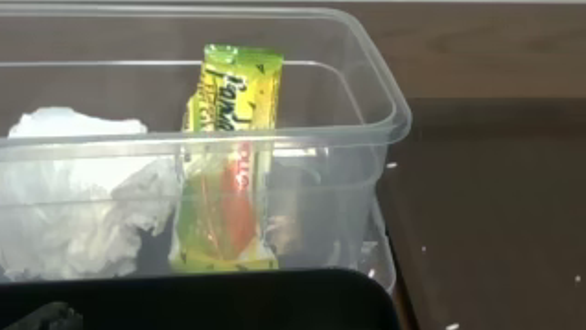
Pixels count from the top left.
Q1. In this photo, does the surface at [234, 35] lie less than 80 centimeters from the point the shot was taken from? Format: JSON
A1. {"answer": true}

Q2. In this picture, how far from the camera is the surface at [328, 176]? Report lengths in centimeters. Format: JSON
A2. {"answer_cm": 25.8}

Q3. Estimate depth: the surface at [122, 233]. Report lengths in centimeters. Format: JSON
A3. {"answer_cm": 25.9}

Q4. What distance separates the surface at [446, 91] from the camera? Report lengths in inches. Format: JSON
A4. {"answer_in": 18.8}

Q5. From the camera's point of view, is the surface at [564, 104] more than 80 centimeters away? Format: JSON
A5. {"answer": false}

